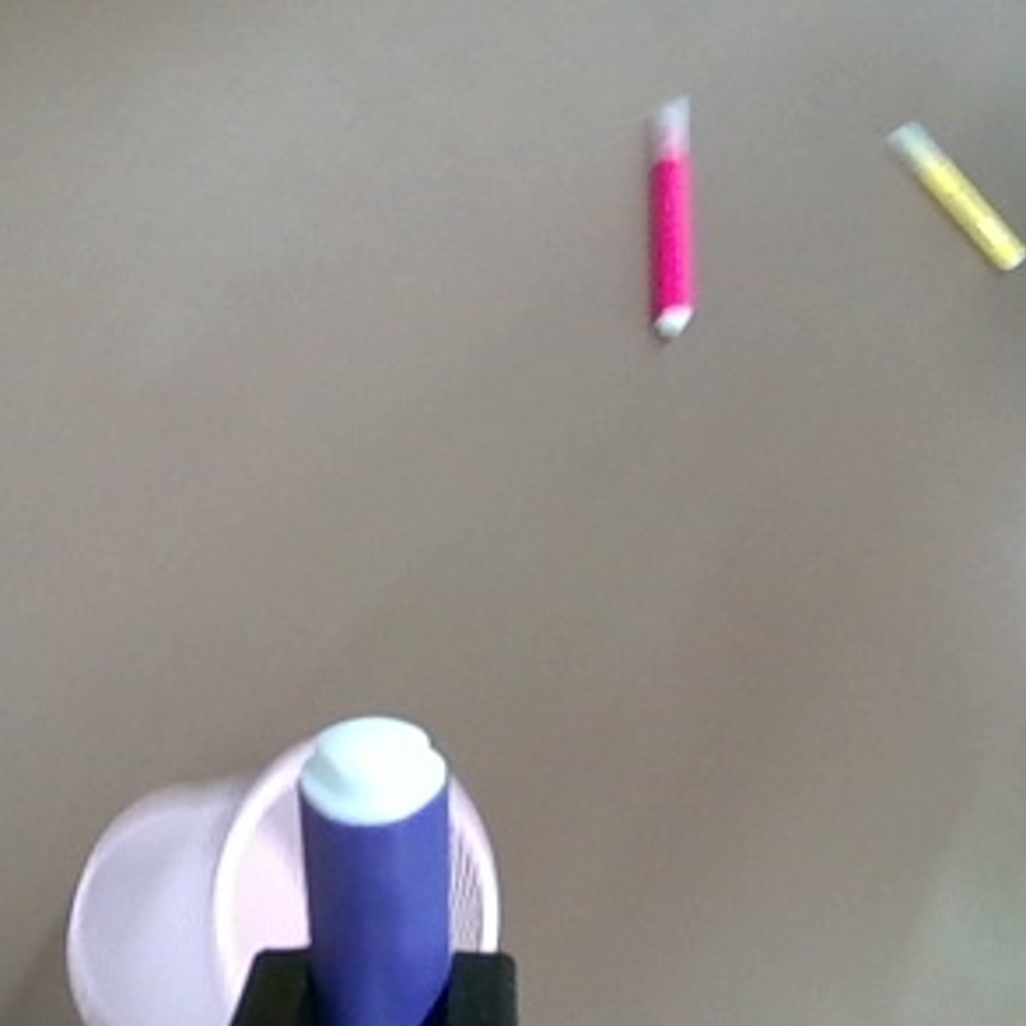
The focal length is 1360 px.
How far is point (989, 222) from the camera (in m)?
0.773
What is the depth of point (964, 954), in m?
0.609
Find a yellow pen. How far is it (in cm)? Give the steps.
Position in the image: (936, 173)
Endpoints: (901, 130), (1018, 265)
Apparent span = sqrt((1018 - 901)^2 + (265 - 130)^2) = 179 px
True span ≈ 10.6 cm
Distance = focal length * true span / apparent span = 1360 * 10.6 / 179 = 80.5 cm
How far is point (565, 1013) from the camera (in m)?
0.476
